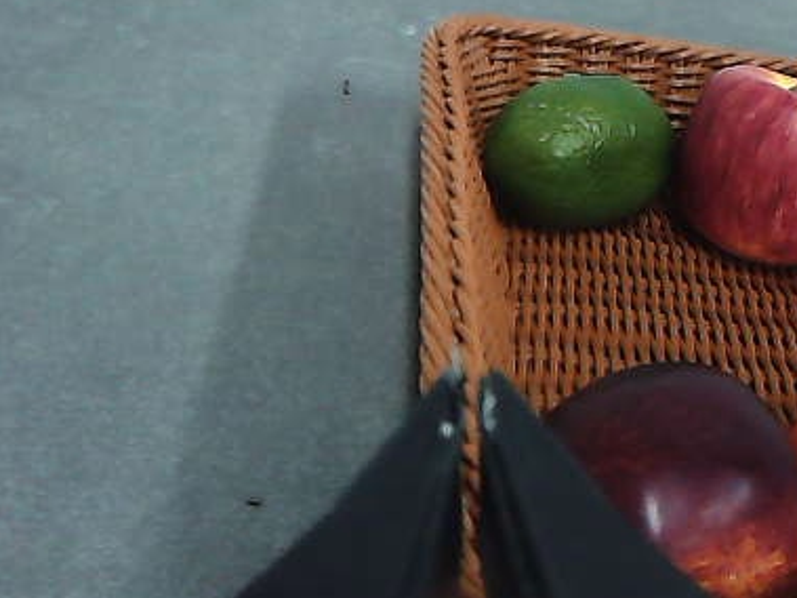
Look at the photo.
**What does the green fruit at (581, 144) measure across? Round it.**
0.07 metres

